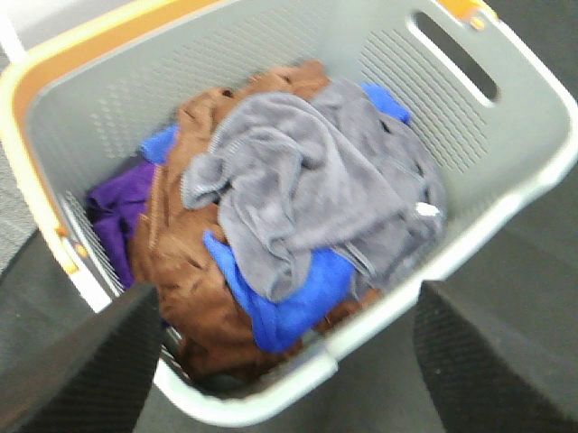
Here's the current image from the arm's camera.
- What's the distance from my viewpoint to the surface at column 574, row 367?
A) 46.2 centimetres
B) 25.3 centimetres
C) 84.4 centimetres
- A
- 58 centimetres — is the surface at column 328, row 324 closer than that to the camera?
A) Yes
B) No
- A
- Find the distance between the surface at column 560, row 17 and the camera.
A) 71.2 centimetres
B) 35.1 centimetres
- A
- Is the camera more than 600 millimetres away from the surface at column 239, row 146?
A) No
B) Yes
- A
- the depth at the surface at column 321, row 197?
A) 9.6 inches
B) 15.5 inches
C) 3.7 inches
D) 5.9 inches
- B
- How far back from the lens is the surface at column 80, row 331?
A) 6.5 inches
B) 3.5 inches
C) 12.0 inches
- B
